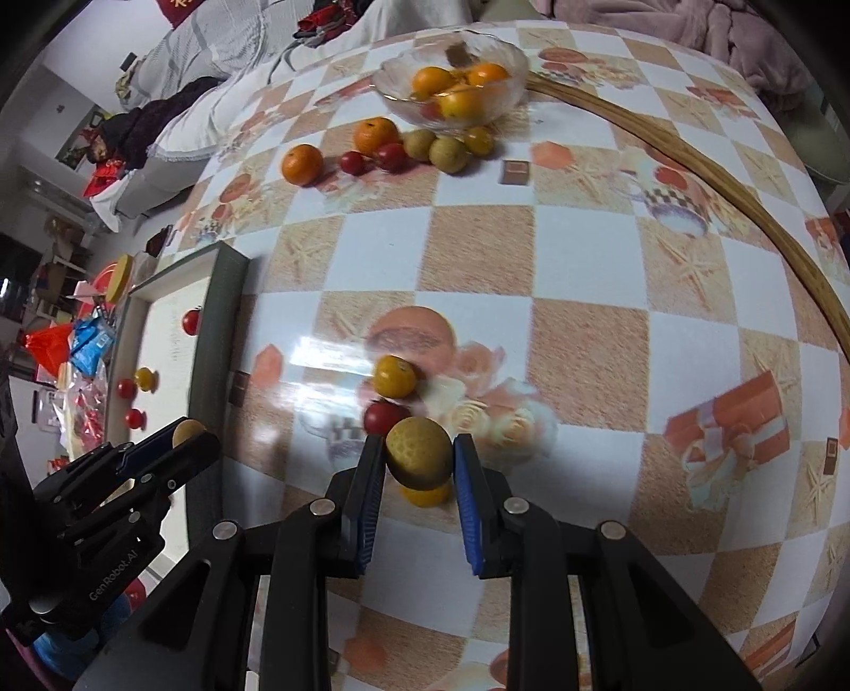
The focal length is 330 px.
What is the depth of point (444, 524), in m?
0.153
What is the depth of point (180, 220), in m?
0.337
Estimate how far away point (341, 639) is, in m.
0.151
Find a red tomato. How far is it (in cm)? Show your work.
Pixel: (383, 418)
Edges: (364, 429), (396, 405)
Apparent span = √((396 − 364)² + (429 − 405)²) = 40 px
Physical span ≈ 2.1 cm
Depth = focal length × physical span ÷ apparent span = 330 × 2.1 ÷ 40 = 17.3 cm
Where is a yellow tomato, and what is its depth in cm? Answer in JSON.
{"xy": [393, 376], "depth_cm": 16.1}
